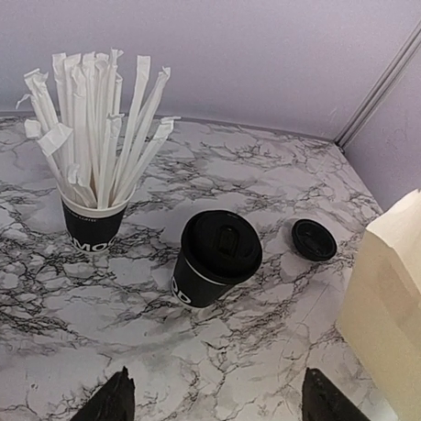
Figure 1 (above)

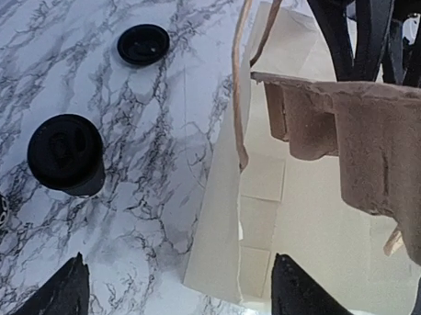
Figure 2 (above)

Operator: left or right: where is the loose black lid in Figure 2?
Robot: left
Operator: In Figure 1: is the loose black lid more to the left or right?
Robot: right
